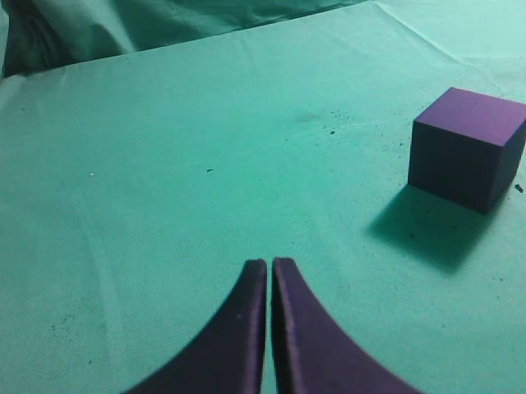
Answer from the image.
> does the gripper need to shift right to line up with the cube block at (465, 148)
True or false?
True
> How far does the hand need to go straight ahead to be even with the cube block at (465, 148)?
16.0 cm
